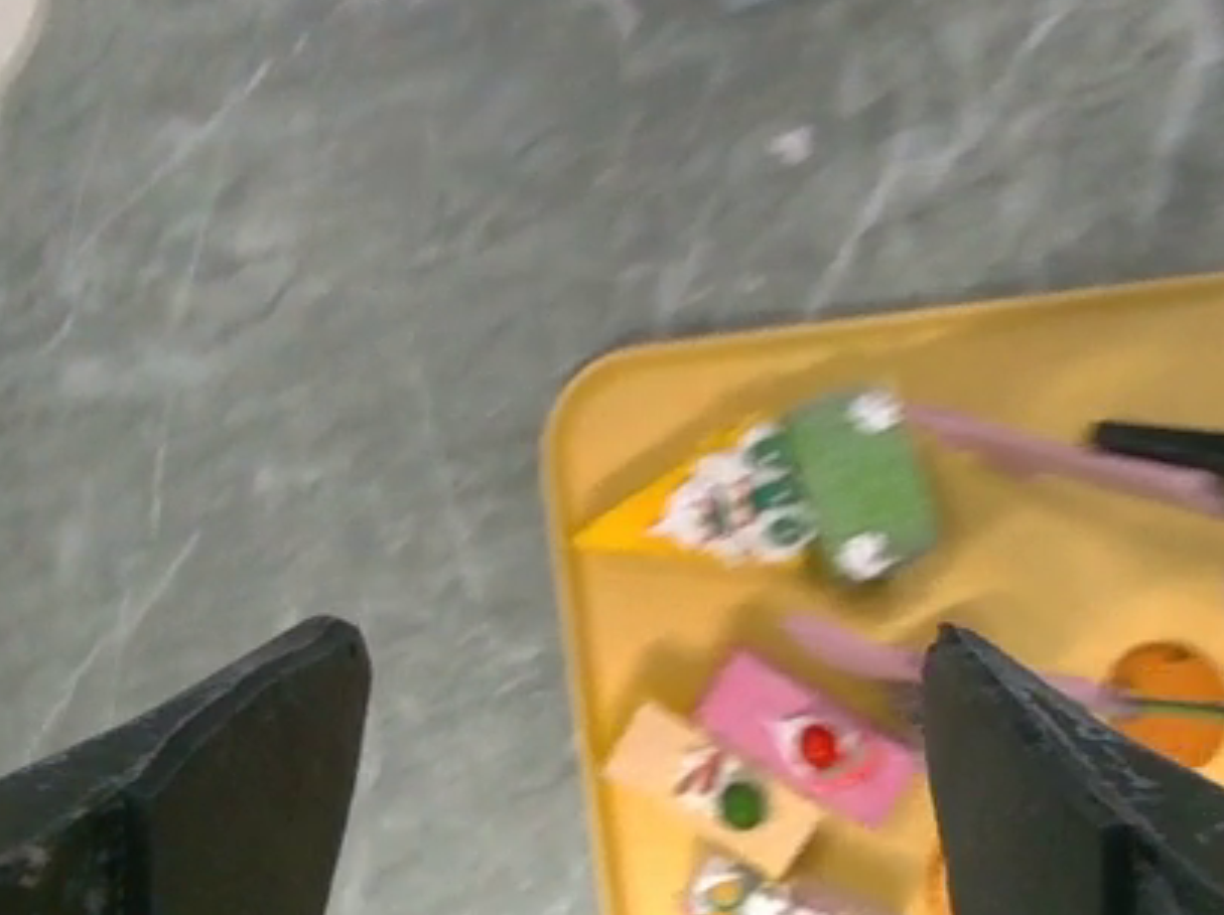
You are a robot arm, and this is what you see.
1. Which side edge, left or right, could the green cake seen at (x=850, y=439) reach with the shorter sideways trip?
right
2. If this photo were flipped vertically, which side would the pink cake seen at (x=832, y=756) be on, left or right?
right
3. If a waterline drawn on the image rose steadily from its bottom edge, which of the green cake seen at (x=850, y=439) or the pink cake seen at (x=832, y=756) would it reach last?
the green cake
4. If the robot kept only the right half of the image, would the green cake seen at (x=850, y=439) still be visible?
yes
